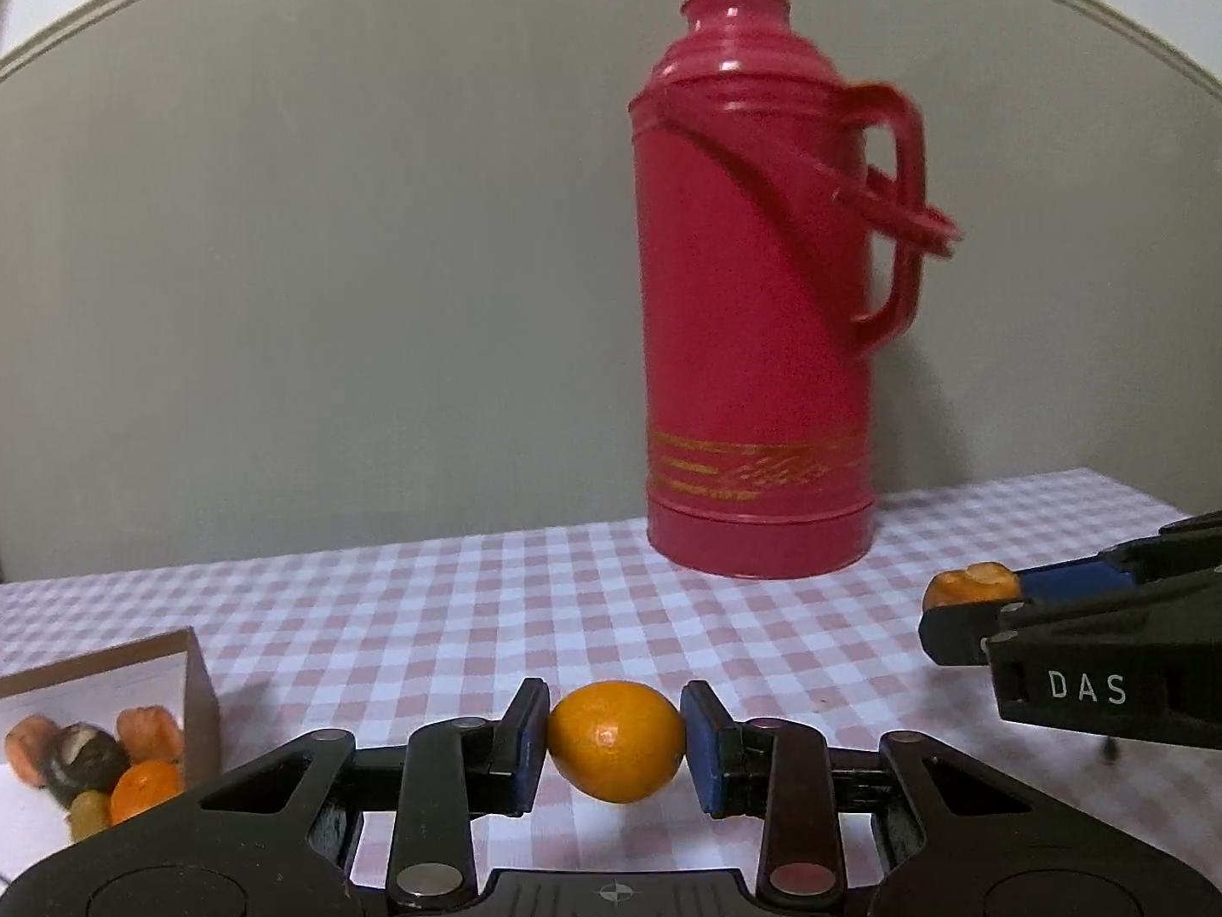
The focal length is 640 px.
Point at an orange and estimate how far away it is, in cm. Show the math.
Position in the image: (614, 736)
Edges: (616, 680), (616, 803)
Size in pixels = 803 - 680 = 123 px
Actual size: about 2.8 cm
Depth = focal length * actual size / size in pixels = 640 * 2.8 / 123 = 14.6 cm
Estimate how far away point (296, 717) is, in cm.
25.9
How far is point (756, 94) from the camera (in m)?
0.271
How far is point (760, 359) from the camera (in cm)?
32.7
